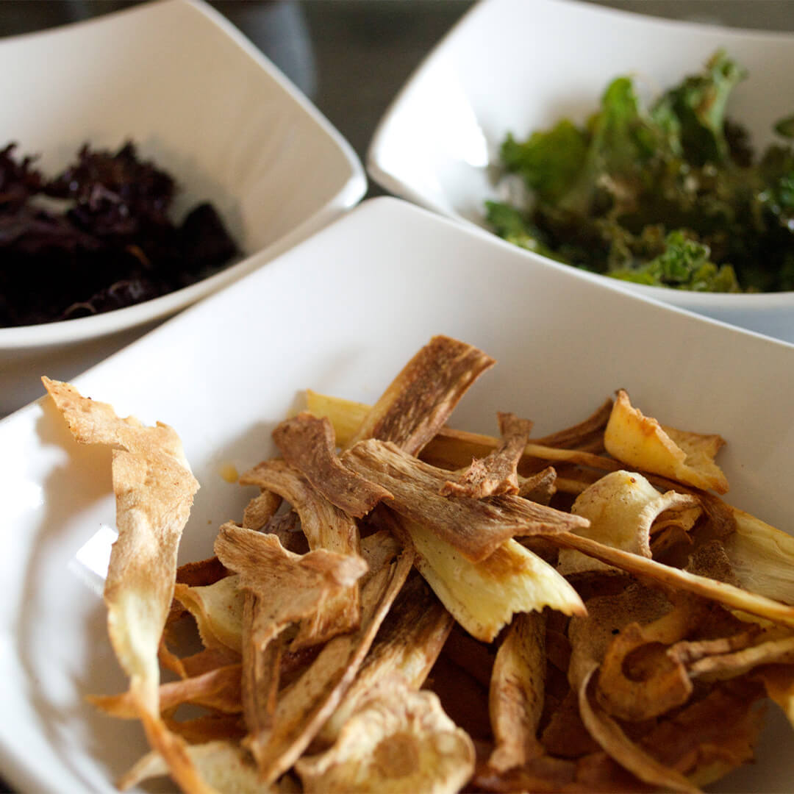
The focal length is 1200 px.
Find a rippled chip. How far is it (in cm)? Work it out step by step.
Position in the image: (619, 517)
Opposite edges: (557, 564), (675, 492)
Span in the image = sqrt((675 - 557)**2 + (564 - 492)**2) = 138 px
Physical span ~ 3.3 cm
Depth = focal length * physical span / span in the image = 1200 * 3.3 / 138 = 28.7 cm
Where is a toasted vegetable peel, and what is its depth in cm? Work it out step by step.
Position in the image: (452, 513)
Opposite edges: (342, 458), (585, 525)
Span in the image = sqrt((585 - 342)**2 + (525 - 458)**2) = 252 px
Physical span ~ 5.9 cm
Depth = focal length * physical span / span in the image = 1200 * 5.9 / 252 = 28.1 cm
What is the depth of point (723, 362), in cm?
32.7
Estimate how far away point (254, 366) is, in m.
0.342
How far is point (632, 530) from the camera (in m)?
0.282
